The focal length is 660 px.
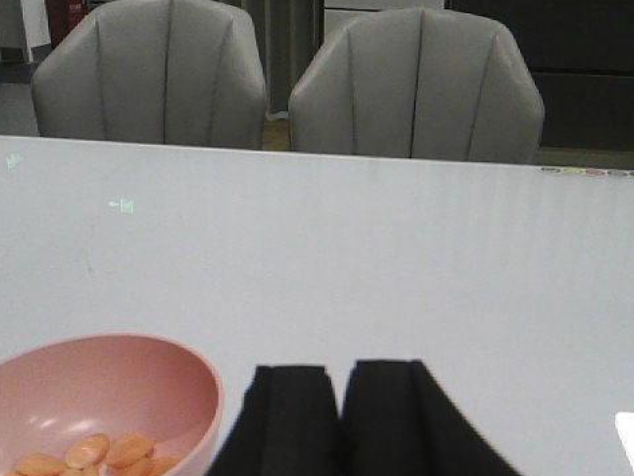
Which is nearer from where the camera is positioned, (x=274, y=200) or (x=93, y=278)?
(x=93, y=278)

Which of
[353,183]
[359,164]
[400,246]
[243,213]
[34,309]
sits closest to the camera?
[34,309]

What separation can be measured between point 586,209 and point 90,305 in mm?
534

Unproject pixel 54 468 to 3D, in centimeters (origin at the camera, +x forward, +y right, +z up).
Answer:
(35.4, -13.8, -12.1)

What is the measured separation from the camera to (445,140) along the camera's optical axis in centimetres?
131.1

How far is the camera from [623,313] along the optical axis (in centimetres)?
53.3

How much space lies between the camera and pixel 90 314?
51.4 cm

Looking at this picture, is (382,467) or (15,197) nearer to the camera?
(382,467)

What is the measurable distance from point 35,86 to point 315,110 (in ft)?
1.870

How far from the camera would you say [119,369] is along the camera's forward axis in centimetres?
38.7

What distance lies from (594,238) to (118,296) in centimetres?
46.4

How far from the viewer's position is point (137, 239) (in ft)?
2.113

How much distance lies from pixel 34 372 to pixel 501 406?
0.280 metres

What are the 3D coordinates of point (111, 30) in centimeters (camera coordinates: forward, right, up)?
(139.5, -43.0, 43.6)

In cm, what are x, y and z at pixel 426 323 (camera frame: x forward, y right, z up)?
(51.1, 8.5, -6.6)

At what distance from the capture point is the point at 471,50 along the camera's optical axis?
1.277 m

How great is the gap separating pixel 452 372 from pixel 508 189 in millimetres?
399

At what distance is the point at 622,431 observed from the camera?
0.402 meters

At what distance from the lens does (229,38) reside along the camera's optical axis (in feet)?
4.451

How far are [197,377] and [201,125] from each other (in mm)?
1097

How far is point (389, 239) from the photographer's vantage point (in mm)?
657

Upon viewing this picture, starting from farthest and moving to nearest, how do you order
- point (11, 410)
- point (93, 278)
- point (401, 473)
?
point (93, 278) > point (11, 410) > point (401, 473)

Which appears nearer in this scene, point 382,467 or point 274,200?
point 382,467
